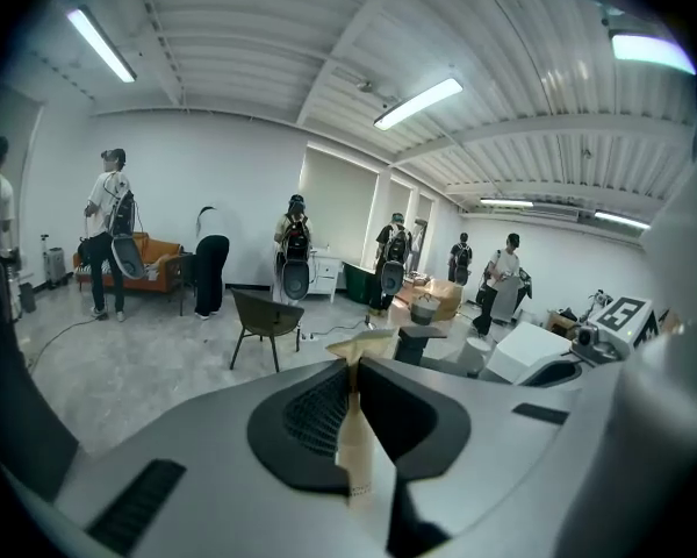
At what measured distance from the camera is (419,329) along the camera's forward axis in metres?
0.318

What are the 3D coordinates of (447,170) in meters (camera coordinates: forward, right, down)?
(2.936, 2.025, -2.203)

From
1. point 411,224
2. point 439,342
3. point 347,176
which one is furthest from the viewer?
point 411,224

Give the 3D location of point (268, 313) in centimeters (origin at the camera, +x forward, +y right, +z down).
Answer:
(100.8, -48.5, 21.1)

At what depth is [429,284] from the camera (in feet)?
10.722

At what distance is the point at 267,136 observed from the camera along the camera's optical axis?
2.082 m

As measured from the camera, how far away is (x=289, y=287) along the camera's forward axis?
6.308 feet

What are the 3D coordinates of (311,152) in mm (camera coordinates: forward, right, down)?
(2545, -619, -2136)

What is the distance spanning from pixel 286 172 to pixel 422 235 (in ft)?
11.819

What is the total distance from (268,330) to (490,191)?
14.396 feet

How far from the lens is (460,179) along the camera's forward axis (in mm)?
3152

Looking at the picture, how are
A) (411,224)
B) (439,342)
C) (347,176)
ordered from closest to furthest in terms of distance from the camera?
(439,342)
(347,176)
(411,224)

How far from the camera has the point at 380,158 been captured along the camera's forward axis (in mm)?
2823

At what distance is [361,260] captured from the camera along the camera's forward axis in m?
3.647

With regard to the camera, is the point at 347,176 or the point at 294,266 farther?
the point at 347,176

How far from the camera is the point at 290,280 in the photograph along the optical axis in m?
1.918

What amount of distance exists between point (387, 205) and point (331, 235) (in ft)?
4.726

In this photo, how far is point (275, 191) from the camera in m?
2.425

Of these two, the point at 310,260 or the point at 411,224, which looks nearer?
the point at 310,260

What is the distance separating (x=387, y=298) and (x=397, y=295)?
996mm

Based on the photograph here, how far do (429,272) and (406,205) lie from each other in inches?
75.18

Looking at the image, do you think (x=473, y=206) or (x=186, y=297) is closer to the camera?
(x=186, y=297)

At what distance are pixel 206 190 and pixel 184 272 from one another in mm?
1267
